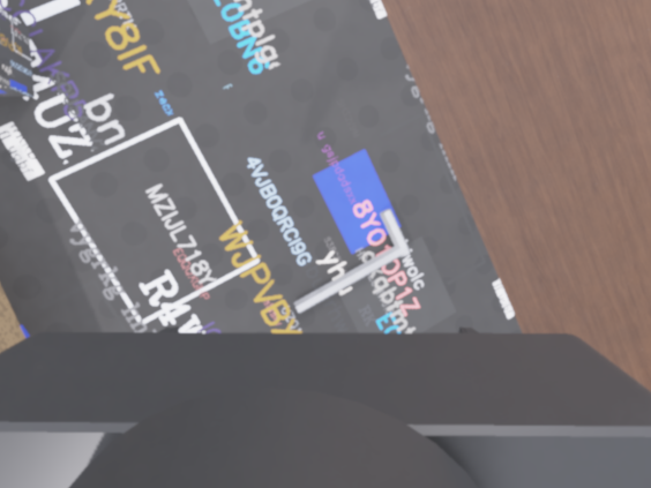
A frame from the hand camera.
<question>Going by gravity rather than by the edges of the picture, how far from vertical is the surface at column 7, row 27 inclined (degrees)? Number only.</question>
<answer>0</answer>
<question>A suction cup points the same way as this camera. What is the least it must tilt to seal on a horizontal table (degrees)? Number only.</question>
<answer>14</answer>
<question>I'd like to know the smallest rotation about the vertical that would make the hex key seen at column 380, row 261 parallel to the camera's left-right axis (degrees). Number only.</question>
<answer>27</answer>
